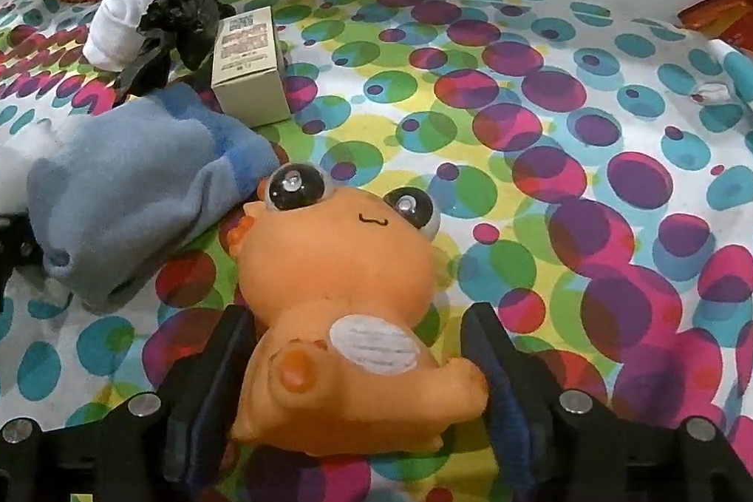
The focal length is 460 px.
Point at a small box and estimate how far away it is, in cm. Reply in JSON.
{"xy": [247, 58], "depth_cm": 18.1}
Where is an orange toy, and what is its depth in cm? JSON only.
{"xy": [333, 265], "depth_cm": 9.5}
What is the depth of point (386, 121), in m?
0.18
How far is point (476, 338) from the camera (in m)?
0.10
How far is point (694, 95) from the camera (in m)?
0.17
